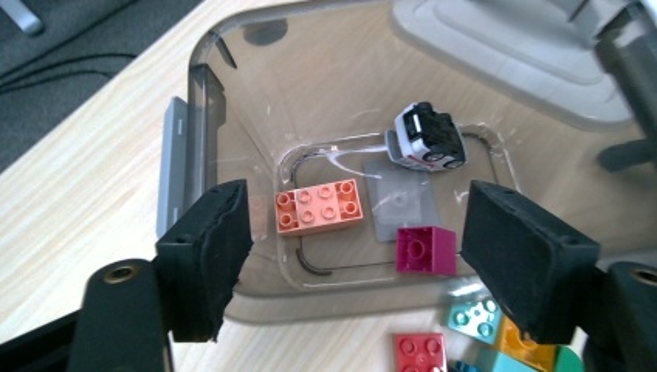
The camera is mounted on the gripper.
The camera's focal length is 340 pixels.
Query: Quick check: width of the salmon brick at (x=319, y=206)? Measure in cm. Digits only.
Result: 3.3
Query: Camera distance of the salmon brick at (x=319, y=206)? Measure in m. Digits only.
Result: 0.252
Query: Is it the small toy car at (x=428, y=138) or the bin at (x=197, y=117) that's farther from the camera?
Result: small toy car
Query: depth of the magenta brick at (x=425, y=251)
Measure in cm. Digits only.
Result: 23.3
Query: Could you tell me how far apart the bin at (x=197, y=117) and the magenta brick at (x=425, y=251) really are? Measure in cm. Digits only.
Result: 16.8
